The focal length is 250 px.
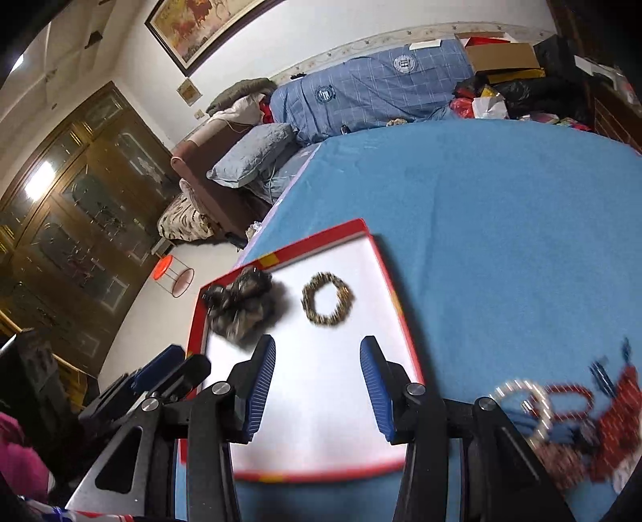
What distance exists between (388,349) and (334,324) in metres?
0.065

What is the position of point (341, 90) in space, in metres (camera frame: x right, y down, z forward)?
(0.160, -1.193, 1.239)

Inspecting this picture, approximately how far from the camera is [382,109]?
1177mm

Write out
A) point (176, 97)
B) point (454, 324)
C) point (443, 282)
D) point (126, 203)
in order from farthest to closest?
point (126, 203), point (176, 97), point (443, 282), point (454, 324)

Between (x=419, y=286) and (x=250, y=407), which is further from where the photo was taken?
(x=419, y=286)

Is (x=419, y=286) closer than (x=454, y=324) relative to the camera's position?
No

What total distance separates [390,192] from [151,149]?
3.749m

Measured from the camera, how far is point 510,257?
20.3cm

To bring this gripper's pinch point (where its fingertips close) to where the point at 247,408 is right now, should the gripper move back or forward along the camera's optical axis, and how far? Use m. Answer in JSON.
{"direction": "back", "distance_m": 0.058}

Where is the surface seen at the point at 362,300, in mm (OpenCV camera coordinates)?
(48, 25, 257)

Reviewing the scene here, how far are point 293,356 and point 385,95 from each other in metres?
1.505

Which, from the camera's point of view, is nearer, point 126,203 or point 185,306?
point 185,306

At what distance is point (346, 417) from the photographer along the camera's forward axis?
19.3cm

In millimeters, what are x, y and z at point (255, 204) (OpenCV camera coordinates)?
(-455, -544, 1761)

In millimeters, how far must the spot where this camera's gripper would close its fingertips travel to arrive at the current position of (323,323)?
131

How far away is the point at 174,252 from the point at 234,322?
3.109m

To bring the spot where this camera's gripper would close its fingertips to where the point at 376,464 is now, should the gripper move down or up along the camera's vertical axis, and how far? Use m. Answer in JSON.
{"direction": "down", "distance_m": 0.116}

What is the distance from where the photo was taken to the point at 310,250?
327 millimetres

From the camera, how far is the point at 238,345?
0.291m

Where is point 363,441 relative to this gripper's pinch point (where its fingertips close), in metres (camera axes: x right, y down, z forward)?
(0.039, 0.103, 0.044)

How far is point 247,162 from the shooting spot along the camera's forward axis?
137.5 cm

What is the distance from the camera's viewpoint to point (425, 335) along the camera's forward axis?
0.209 m

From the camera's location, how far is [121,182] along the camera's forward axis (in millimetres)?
2372

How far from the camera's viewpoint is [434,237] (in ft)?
0.869

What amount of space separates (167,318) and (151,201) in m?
1.903

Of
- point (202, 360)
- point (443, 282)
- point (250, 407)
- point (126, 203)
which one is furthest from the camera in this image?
point (126, 203)

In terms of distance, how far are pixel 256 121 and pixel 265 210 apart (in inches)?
30.32
